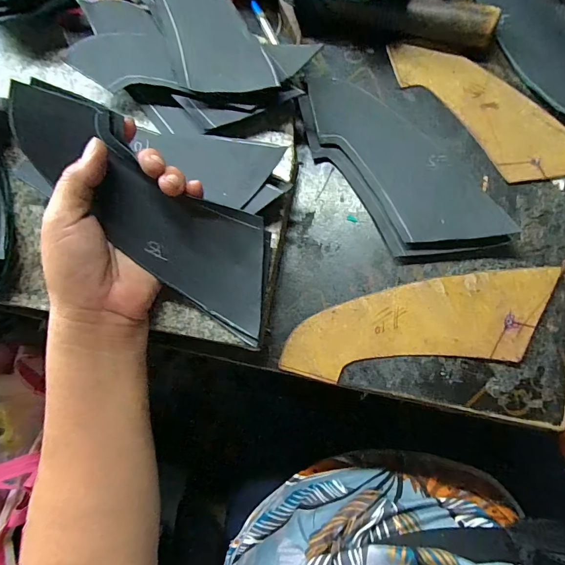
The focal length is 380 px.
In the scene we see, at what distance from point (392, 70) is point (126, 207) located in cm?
24.2

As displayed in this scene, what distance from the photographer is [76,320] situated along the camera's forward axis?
9.84 inches

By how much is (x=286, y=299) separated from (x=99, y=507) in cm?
18.9

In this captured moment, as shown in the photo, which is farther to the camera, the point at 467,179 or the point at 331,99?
the point at 331,99

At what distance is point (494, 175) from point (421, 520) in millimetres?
283

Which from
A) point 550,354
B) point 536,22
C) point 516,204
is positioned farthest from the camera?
point 536,22

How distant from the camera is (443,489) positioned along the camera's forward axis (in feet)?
1.047

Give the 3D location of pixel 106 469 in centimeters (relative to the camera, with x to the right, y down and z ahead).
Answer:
(-11.7, 12.6, 25.7)

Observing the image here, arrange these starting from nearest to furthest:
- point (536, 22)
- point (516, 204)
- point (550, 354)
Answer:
point (550, 354) → point (516, 204) → point (536, 22)

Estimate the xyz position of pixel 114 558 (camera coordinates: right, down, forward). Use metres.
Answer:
(-0.113, 0.190, 0.257)

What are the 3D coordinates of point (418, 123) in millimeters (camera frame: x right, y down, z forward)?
(113, -129, 312)

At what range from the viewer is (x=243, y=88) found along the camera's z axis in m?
0.298

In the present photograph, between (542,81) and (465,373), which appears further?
(542,81)

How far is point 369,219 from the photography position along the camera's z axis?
0.297m

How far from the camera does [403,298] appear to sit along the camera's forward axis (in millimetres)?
275

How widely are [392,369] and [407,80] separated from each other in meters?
0.238

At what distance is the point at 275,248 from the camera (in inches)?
11.32

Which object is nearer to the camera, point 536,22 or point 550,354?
point 550,354

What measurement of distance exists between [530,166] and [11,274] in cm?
40.8

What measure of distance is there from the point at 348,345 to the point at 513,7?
31.9 cm

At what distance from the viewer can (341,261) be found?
293 mm

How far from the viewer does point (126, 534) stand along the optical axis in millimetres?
263

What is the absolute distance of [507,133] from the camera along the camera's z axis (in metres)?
0.294
